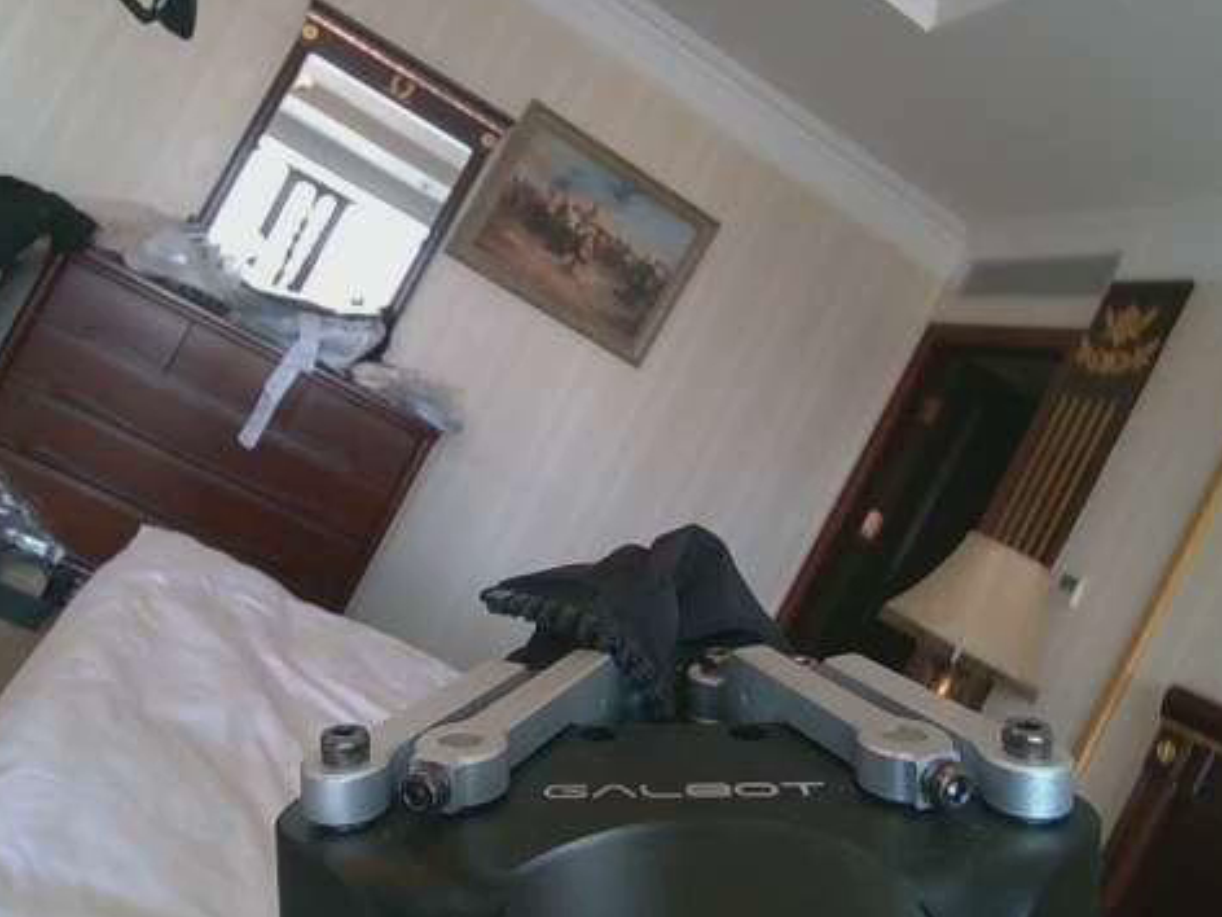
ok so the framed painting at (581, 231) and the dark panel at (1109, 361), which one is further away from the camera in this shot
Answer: The framed painting.
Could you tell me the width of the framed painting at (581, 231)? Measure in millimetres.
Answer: 820 mm.
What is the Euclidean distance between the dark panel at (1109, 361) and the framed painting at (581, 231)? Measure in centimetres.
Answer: 175.9 cm.
